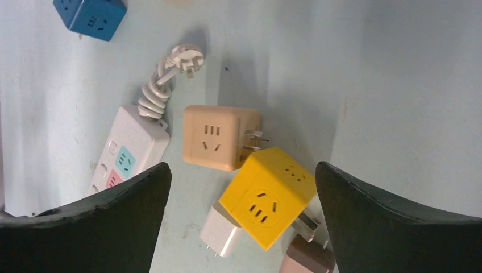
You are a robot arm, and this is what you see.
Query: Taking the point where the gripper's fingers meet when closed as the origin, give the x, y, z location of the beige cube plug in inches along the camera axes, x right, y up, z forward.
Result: (-0.7, 0.7, 2.5)
